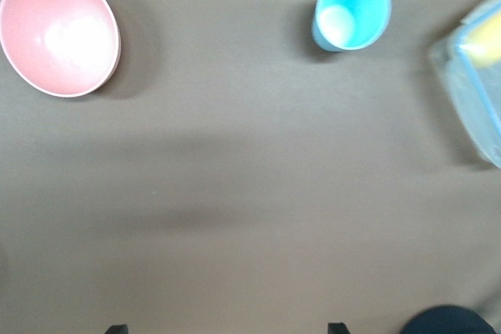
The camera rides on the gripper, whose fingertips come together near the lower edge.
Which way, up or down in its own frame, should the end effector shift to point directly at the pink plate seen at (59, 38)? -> Up
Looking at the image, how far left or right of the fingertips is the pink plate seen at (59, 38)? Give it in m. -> 0.233 m left
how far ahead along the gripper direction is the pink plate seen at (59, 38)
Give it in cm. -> About 29.6 cm
